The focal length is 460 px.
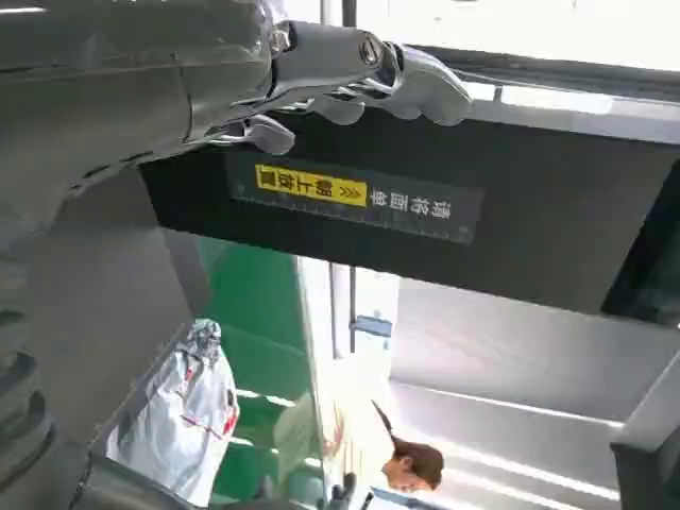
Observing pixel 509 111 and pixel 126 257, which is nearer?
pixel 509 111

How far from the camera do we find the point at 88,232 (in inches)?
14.02

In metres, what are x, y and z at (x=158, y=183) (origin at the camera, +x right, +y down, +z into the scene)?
(-0.156, -0.062, 0.399)

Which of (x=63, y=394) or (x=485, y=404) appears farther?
(x=485, y=404)

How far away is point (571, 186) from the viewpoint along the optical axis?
0.939 feet

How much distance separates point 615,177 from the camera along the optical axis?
274 millimetres

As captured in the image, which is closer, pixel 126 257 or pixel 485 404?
pixel 126 257

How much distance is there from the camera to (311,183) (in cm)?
34.6

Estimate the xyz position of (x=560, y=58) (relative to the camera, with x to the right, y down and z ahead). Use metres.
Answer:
(1.062, -0.945, 2.143)

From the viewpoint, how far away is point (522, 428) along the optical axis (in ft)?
10.700

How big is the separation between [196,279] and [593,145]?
0.411 meters

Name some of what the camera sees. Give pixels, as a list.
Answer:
- bright window strip [557, 31]

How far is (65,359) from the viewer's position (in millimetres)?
356

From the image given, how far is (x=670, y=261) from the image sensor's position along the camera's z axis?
0.296 m

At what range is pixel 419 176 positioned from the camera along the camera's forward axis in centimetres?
31.6

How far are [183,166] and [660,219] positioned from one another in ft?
1.148

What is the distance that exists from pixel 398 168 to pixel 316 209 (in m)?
0.077

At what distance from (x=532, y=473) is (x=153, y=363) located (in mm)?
3339
